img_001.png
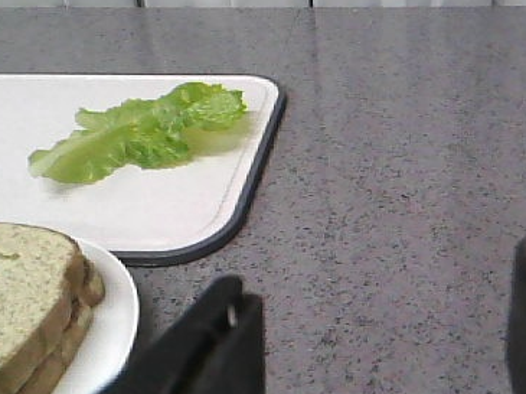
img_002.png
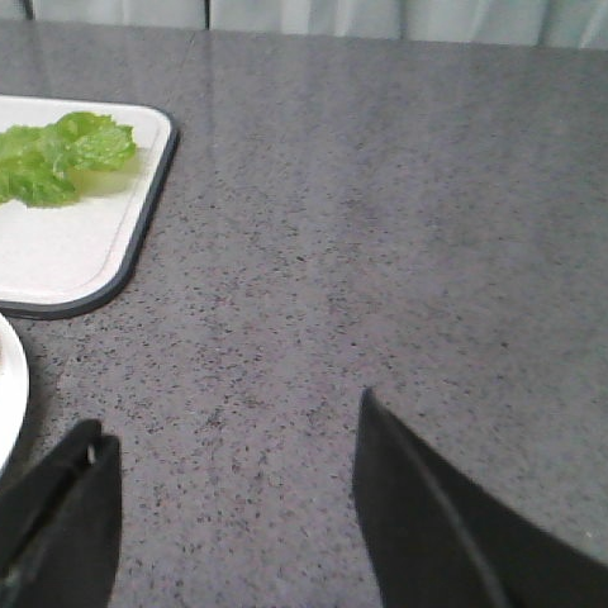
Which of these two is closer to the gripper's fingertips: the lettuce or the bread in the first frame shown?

bread

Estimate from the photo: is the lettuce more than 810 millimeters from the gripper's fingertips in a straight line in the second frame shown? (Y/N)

N

